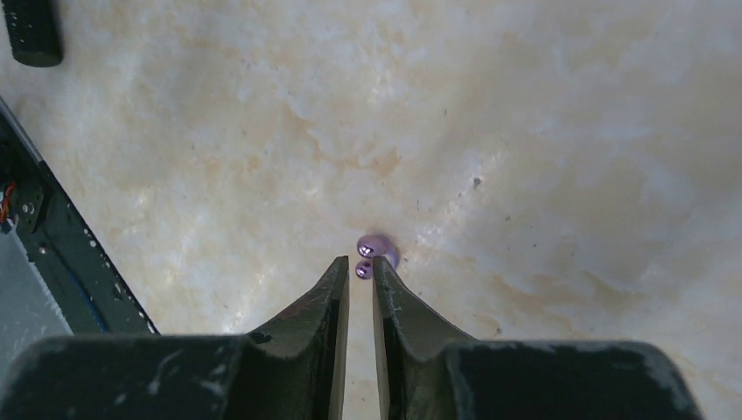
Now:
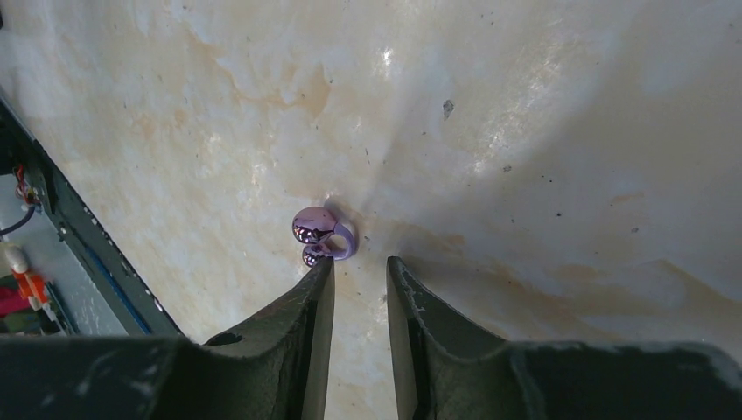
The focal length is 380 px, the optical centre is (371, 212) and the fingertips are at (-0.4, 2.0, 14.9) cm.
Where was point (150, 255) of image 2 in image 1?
[163, 277]
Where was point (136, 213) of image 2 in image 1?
[161, 237]
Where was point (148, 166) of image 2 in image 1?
[199, 197]
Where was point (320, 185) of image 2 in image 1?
[375, 222]
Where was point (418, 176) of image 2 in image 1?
[452, 220]
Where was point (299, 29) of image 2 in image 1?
[384, 123]
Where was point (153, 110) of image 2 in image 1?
[225, 155]
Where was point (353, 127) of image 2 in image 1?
[411, 186]
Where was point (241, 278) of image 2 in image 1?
[274, 295]
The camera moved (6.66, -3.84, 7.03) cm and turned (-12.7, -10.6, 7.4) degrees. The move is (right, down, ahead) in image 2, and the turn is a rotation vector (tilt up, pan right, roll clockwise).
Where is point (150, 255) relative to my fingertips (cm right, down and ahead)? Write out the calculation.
Match in image 1: (163, 277)
Lens distortion: small
Without the rotation = (163, 277) rotated by (12.7, 10.6, -7.4) degrees = (253, 210)
Disparity in x = 253 - 150 = 103 px
Pixels from centre = 253 - 371 = -118 px
Depth = (focal length · move right - pixels from centre · move ahead) / disparity = (380 · 6.66 - (-118) · 7.03) / 103 = (2530.8 - (-829.54)) / 103 = 3360.34 / 103 = 32.6 cm
Right of the camera ≈ -19.1 cm
Down from the camera ≈ 3.8 cm
From the fingertips = (right, down, depth) - fingertips = (-19.1, 3.8, 32.6) - (-0.4, 2.0, 14.9) = (-18.7, 1.8, 17.7) cm
Is that point where the fingertips would close? no
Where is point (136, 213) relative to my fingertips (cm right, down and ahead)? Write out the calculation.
Match in image 1: (161, 237)
Lens distortion: small
Without the rotation = (161, 237) rotated by (12.7, 10.6, -7.4) degrees = (244, 174)
Disparity in x = 244 - 136 = 108 px
Pixels from centre = 244 - 371 = -127 px
Depth = (focal length · move right - pixels from centre · move ahead) / disparity = (380 · 6.66 - (-127) · 7.03) / 108 = (2530.8 - (-892.81)) / 108 = 3423.61 / 108 = 31.7 cm
Right of the camera ≈ -19.9 cm
Down from the camera ≈ 0.1 cm
From the fingertips = (right, down, depth) - fingertips = (-19.9, 0.1, 31.7) - (-0.4, 2.0, 14.9) = (-19.5, -1.9, 16.8) cm
Is that point where the fingertips would close? no
